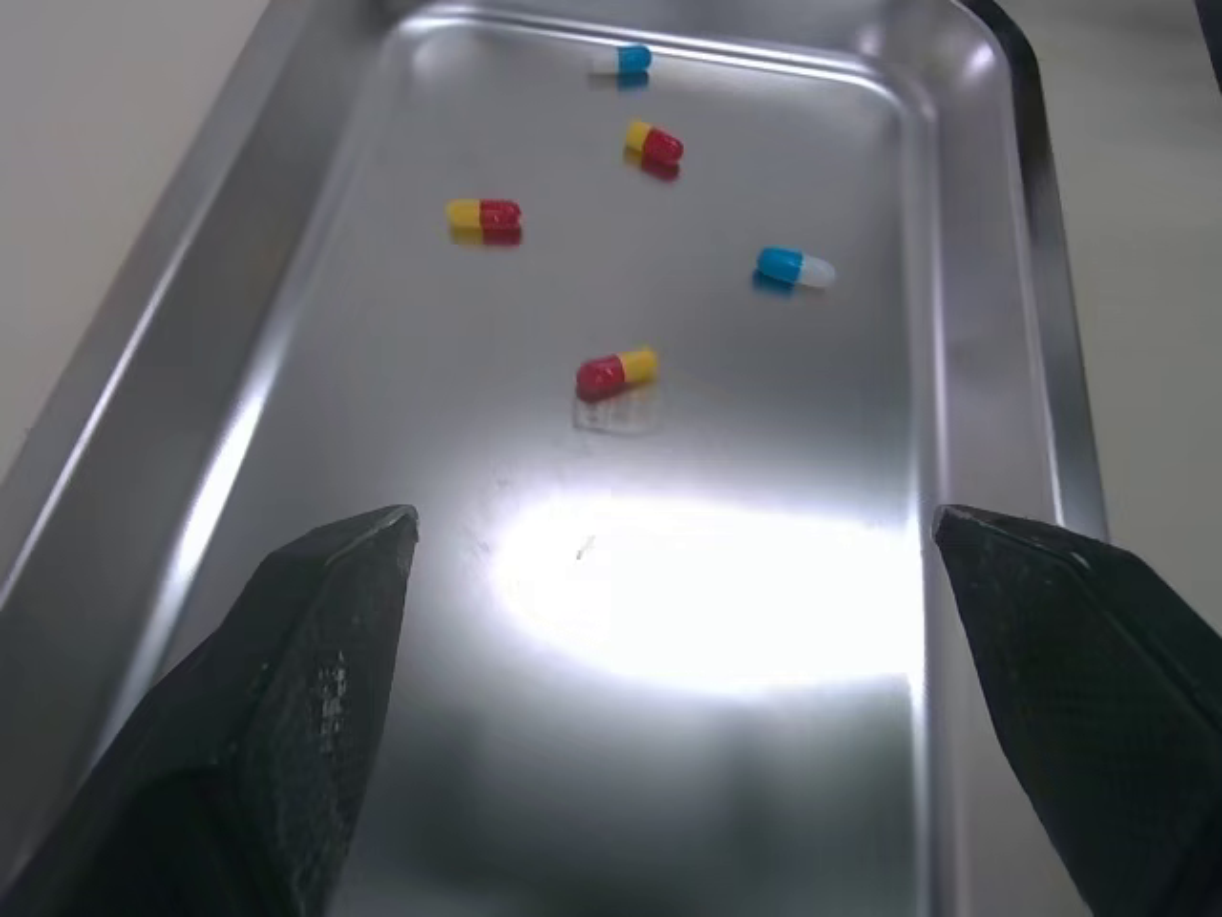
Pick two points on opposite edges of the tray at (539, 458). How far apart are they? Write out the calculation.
Real span ≈ 21.7 cm
Edges: (21, 458), (1095, 458)
Apparent span = 1095 - 21 = 1074 px
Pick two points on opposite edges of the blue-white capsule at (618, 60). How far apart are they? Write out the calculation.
Real span ≈ 1.9 cm
Edges: (590, 62), (649, 58)
Apparent span = √((649 - 590)² + (62 - 58)²) = 59 px
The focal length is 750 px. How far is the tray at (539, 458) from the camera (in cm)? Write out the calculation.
Distance from the camera = focal length × real span / apparent span = 750 × 21.7 / 1074 = 15.2 cm
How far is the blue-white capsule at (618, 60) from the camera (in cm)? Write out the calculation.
Distance from the camera = focal length × real span / apparent span = 750 × 1.9 / 59 = 24.2 cm
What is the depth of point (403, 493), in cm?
17.1
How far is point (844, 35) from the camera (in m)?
0.24
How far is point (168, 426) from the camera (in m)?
0.16
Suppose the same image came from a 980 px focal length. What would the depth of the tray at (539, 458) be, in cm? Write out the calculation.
Distance from the camera = focal length × real span / apparent span = 980 × 21.7 / 1074 = 19.8 cm
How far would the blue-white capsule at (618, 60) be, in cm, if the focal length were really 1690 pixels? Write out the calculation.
Distance from the camera = focal length × real span / apparent span = 1690 × 1.9 / 59 = 54.4 cm
